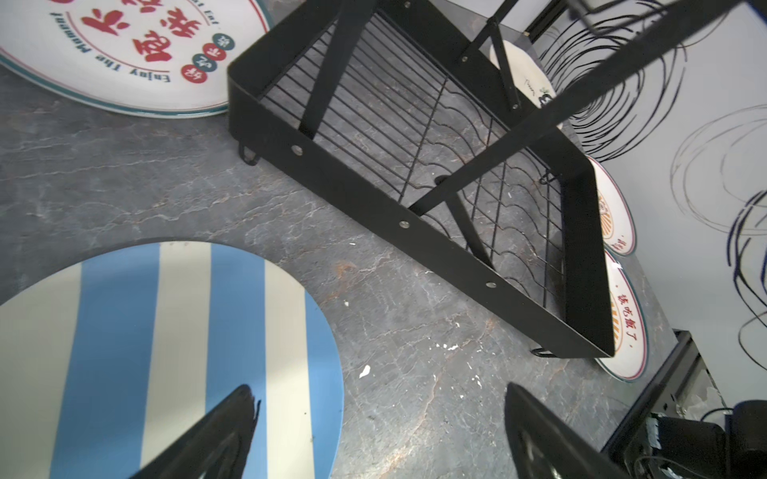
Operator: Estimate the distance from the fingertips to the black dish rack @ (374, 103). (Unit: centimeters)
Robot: 30
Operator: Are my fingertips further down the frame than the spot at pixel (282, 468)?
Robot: no
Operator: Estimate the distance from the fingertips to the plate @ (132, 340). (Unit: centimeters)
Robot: 17
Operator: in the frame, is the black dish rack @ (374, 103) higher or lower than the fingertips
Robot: higher
